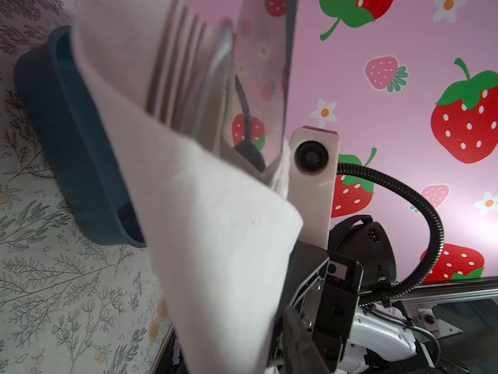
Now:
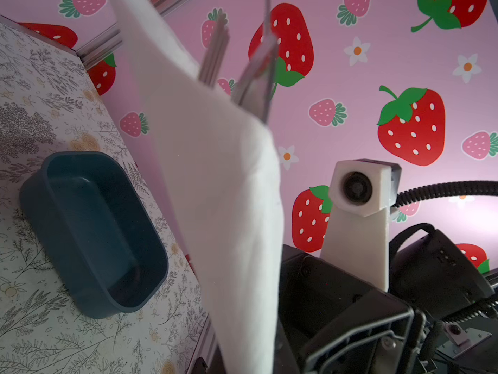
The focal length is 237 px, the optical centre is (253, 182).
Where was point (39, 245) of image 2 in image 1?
[38, 145]
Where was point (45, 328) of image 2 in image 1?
[43, 246]
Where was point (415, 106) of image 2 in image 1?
[485, 94]
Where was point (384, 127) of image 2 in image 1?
[441, 109]
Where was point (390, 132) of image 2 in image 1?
[445, 116]
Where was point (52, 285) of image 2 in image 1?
[52, 197]
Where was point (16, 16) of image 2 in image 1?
out of view
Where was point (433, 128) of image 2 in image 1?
[493, 125]
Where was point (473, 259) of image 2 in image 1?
[470, 264]
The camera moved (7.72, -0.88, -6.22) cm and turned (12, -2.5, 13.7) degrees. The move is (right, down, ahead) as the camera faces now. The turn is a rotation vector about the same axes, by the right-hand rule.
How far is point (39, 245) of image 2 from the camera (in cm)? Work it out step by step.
Match in image 1: (38, 145)
Lens distortion: small, but non-square pixels can throw off triangulation
Depth by eye ≈ 32.4 cm
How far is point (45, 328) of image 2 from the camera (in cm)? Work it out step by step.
Match in image 1: (43, 246)
Lens distortion: small, but non-square pixels can throw off triangulation
Depth by eye ≈ 29.1 cm
